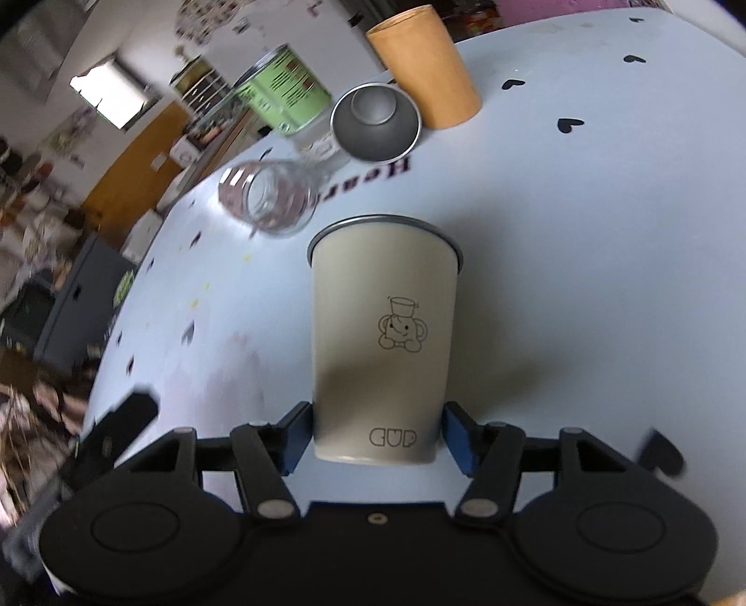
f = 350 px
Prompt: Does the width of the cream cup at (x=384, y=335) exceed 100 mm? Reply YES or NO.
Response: NO

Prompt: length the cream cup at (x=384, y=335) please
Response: 89 mm

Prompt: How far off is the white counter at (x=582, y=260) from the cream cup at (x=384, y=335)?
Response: 129 mm

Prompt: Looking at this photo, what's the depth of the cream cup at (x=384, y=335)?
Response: 120 mm

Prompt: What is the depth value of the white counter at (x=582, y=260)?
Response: 170 mm

